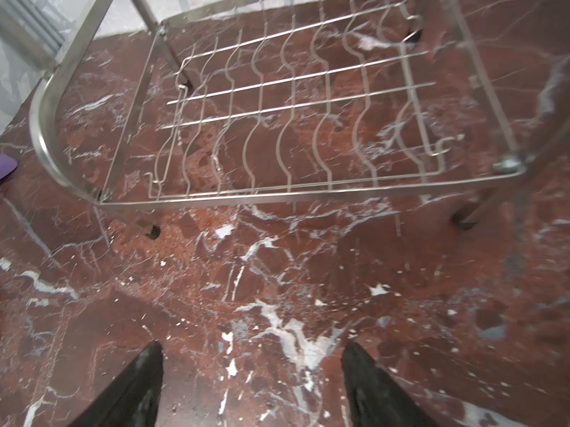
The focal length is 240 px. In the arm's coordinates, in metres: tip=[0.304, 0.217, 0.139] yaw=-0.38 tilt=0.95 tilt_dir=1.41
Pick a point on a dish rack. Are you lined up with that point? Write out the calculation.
Dish rack: at (254, 138)
Going straight down, the gripper lands at: (292, 345)
Gap right in the image ≈ -0.028 m
Gap up in the image ≈ 0.220 m
Image right, in the arm's axes = (cos(yaw), sin(yaw)) = (cos(-0.38), sin(-0.38)) = (0.929, -0.371)
Image up, in the arm's axes = (-sin(yaw), cos(yaw)) = (0.371, 0.929)
Move = gap right × image right + gap up × image up = -0.028 × (0.929, -0.371) + 0.220 × (0.371, 0.929) = (0.056, 0.215) m
Goal = tip + move = (0.304, 0.217) + (0.056, 0.215) = (0.360, 0.432) m
Distance to move = √(0.056² + 0.215²) = 0.222 m
Lined up (within 0.02 m)? 0.222 ≥ 0.02, so no
